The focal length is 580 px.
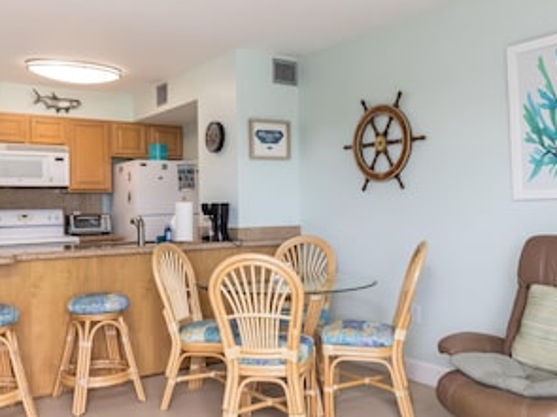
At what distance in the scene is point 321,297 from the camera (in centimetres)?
327

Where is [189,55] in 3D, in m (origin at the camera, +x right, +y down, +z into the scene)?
(-0.70, -1.20, 4.71)

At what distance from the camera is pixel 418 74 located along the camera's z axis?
149 inches

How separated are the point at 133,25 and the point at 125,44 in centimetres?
45

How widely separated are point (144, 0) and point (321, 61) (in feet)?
5.09

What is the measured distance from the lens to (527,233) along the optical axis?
123 inches

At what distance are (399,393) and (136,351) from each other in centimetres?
188

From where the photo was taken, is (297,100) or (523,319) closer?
(523,319)

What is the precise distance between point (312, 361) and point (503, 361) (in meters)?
0.95

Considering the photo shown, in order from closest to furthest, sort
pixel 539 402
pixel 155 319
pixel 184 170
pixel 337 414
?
pixel 539 402 < pixel 337 414 < pixel 155 319 < pixel 184 170

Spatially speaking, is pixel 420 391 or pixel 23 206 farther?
pixel 23 206

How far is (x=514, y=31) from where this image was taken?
3206 mm

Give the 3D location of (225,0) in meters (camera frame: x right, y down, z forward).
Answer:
(-0.31, -1.22, 3.53)

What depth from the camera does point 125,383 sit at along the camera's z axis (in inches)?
152

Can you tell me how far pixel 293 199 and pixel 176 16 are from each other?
1.69 m

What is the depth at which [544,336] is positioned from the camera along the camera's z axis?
8.43 ft

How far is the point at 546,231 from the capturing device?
10.00ft

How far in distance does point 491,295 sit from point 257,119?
221 cm

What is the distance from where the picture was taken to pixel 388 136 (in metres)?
3.98

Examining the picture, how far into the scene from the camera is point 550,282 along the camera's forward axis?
8.90 ft

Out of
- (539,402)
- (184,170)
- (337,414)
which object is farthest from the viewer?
(184,170)

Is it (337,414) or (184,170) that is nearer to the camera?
(337,414)

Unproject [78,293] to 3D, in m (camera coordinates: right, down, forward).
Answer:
(-1.29, 0.56, 3.78)
